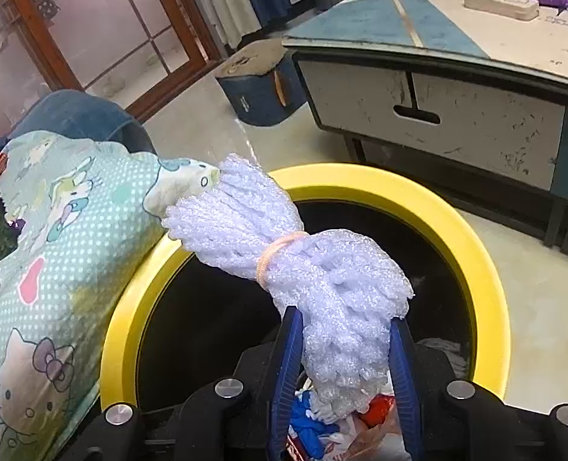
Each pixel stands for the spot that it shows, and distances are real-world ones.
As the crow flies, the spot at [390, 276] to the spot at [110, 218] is 22.3 cm.
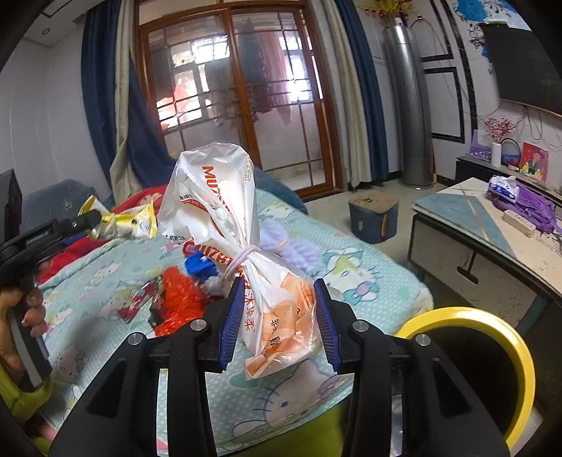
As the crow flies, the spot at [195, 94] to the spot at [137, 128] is 62.1 cm.
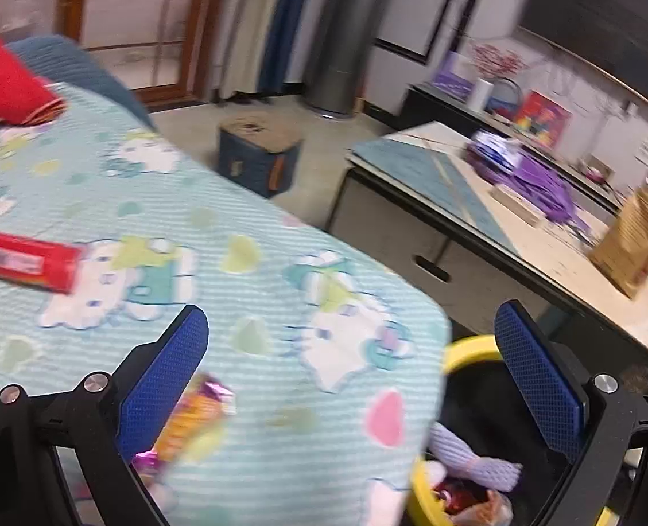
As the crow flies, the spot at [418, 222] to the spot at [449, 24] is 183.3 cm.
